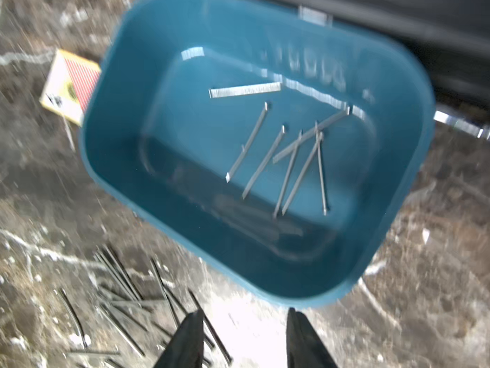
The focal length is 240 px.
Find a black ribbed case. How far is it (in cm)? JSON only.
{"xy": [455, 13], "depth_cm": 13.4}
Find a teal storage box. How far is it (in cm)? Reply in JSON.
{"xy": [126, 78], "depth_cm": 22.5}
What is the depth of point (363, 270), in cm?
13.5
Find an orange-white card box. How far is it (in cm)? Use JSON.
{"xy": [71, 86], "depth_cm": 27.6}
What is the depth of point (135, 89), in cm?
23.8
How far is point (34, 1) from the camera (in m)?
0.33
